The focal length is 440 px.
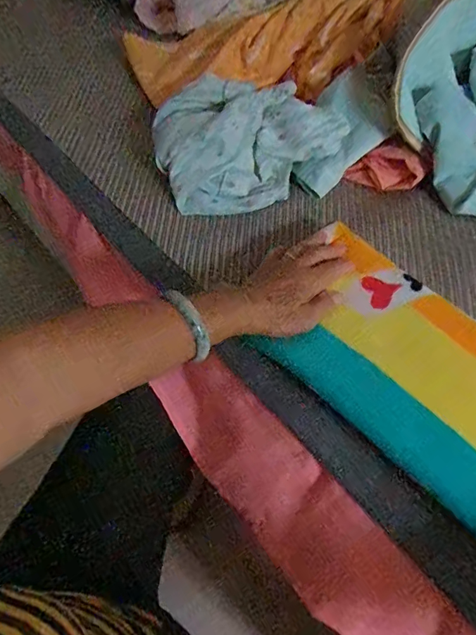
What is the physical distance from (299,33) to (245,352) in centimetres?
55.6

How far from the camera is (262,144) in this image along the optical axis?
593 millimetres

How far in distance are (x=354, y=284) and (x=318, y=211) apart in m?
0.151

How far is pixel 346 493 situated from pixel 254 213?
356 mm

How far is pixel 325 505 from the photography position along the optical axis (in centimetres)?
42.3

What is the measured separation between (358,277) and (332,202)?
0.152m

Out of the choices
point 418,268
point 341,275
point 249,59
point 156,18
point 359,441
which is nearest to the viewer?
point 359,441

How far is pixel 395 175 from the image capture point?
1.964 feet

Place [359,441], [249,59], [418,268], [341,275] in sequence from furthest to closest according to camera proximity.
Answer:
[249,59] → [418,268] → [341,275] → [359,441]

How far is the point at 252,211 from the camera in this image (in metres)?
0.587

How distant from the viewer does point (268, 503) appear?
445 millimetres

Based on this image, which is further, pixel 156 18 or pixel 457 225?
pixel 156 18

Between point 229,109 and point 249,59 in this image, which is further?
point 249,59

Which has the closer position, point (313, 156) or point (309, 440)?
point (309, 440)

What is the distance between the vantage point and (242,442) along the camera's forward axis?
0.466 metres

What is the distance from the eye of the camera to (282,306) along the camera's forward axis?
0.438 meters

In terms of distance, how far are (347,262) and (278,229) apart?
0.381 ft

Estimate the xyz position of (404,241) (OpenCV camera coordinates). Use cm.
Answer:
(21.1, -9.6, 56.3)

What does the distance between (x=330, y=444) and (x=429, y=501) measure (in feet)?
0.323

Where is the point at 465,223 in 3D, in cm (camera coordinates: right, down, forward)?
(29.2, -12.1, 56.9)

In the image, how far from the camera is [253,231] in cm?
57.1

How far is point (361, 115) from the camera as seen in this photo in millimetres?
594

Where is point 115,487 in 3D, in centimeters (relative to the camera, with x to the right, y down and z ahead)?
(-15.2, 21.1, 55.1)
